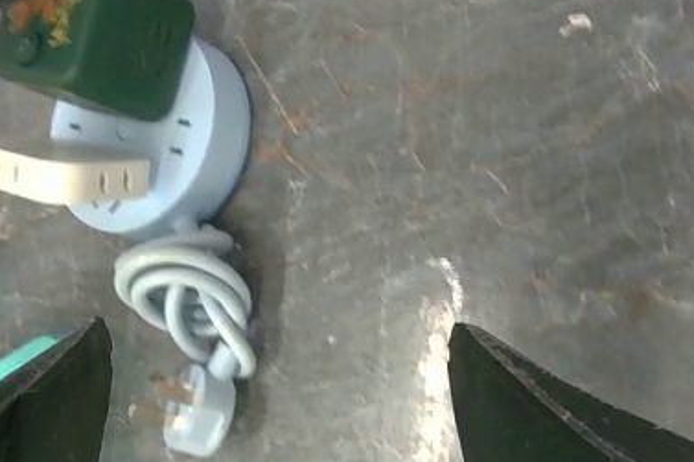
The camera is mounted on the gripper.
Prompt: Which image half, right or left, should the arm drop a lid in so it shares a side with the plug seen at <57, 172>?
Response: left

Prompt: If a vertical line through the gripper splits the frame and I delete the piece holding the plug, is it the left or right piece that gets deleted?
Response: left

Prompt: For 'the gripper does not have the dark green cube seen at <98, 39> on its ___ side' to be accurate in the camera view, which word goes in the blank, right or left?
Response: right

